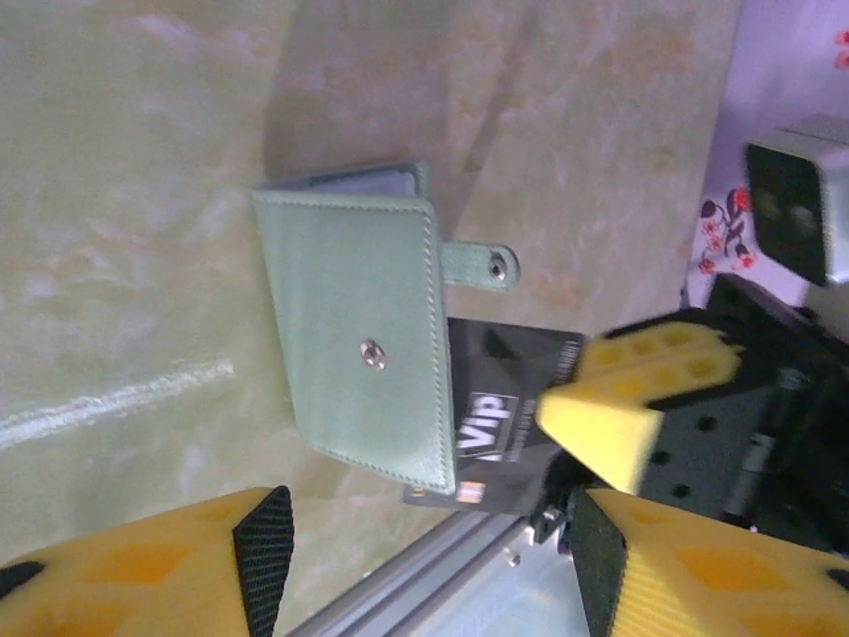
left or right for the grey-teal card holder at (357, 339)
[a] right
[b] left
b
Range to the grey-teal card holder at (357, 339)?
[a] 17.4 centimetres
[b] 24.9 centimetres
a
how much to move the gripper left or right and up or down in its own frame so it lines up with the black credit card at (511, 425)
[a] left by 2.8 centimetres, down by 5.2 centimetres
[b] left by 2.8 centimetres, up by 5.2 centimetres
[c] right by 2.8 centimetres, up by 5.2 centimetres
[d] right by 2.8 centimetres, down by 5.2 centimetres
d
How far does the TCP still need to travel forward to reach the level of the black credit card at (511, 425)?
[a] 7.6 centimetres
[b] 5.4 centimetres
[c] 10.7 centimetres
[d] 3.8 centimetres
a
